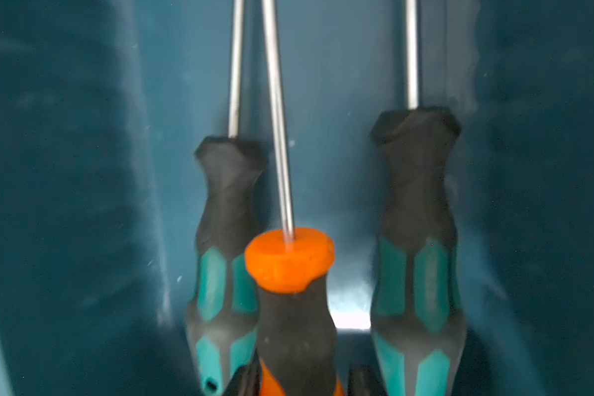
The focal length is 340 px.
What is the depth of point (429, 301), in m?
0.109
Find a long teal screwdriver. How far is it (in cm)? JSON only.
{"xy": [224, 307], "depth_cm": 12.0}
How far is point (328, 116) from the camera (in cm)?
13.0
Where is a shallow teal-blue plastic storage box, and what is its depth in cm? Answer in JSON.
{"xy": [68, 5], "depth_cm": 11.4}
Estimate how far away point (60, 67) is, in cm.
11.1
